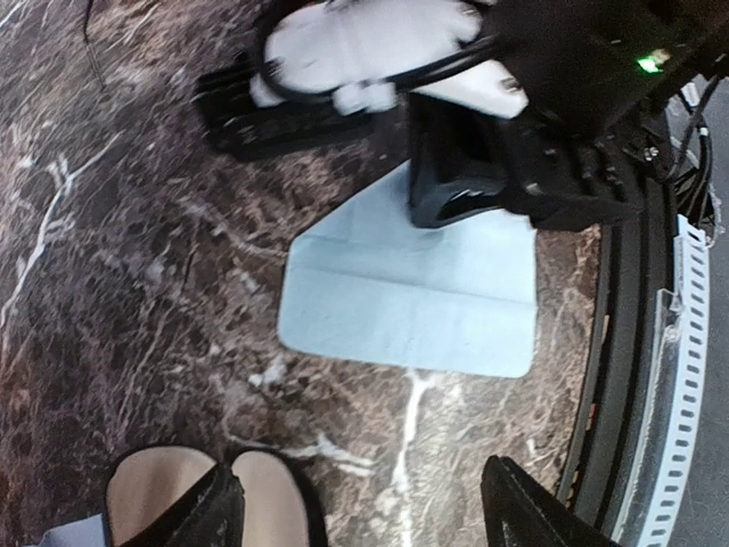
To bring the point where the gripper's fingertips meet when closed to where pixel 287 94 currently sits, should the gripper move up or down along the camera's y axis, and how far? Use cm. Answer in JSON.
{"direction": "up", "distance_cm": 9.9}

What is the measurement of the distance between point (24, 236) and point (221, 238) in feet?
0.438

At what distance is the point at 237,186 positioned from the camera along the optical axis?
0.201 m

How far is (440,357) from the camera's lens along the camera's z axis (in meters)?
0.190

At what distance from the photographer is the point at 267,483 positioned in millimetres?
157

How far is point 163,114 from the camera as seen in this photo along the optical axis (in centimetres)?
20.8

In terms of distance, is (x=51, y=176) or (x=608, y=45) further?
(x=51, y=176)

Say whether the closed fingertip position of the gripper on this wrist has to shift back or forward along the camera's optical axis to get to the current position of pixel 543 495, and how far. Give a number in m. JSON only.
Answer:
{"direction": "back", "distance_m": 0.025}

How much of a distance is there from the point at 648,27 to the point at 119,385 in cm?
24.8

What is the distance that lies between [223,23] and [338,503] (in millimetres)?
311

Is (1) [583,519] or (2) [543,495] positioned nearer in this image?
(2) [543,495]

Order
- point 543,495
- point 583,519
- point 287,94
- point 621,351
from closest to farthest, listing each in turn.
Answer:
point 543,495
point 287,94
point 583,519
point 621,351

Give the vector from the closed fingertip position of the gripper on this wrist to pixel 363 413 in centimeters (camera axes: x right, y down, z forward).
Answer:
(0.2, 1.2, 8.7)

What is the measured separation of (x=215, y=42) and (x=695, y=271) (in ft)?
1.293

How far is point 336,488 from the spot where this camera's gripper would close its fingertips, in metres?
0.091

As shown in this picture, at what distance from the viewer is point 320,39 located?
90mm

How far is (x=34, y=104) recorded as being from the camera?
0.200m

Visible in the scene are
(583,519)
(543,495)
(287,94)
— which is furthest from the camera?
(583,519)

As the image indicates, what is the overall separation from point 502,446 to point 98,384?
0.213 m

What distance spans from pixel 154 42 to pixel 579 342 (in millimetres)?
345

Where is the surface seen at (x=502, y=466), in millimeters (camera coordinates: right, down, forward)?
(36, 46, 82)

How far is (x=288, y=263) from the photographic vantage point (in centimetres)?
19.4

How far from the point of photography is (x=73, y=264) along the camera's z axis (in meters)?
0.179

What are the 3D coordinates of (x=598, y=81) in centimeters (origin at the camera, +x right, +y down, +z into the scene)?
(6.7, -5.3, 8.4)

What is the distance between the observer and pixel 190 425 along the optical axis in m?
0.168

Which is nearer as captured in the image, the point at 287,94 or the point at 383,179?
the point at 287,94

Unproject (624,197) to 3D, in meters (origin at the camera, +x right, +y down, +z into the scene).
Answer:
(0.091, -0.026, 0.109)
